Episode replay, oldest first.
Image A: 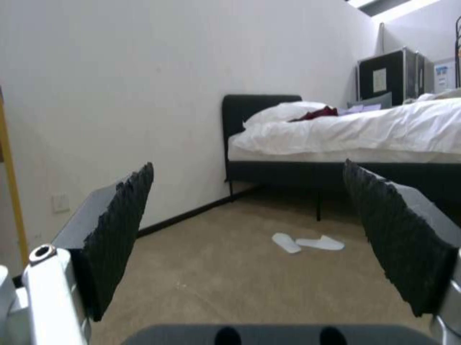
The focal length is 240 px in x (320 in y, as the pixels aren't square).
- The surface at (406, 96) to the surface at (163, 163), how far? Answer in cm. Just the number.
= 423
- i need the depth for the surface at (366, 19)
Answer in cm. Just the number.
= 478
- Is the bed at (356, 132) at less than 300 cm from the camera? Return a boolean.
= True
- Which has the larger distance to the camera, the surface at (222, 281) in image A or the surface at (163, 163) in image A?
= surface at (163, 163) in image A
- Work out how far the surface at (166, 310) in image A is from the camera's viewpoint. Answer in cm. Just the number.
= 103
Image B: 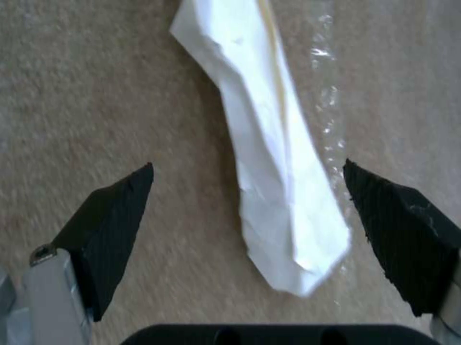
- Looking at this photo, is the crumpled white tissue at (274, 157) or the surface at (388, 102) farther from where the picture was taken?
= surface at (388, 102)
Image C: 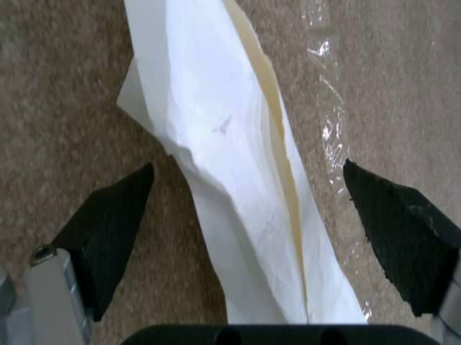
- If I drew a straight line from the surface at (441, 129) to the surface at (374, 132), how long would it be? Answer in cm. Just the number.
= 24
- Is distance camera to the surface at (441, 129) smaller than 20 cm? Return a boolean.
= False
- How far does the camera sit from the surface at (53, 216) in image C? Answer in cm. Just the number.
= 10
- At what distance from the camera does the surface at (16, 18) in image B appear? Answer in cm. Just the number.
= 13
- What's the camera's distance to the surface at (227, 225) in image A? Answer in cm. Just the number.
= 189
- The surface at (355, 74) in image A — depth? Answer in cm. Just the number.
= 449
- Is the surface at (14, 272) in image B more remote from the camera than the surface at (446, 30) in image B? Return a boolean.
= False
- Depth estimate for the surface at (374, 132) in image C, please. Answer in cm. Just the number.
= 27
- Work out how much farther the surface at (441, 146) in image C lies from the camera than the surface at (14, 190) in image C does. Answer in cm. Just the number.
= 30
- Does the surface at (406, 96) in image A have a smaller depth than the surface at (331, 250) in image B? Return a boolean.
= False
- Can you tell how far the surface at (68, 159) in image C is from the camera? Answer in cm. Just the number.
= 11
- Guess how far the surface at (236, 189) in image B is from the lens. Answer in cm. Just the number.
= 21
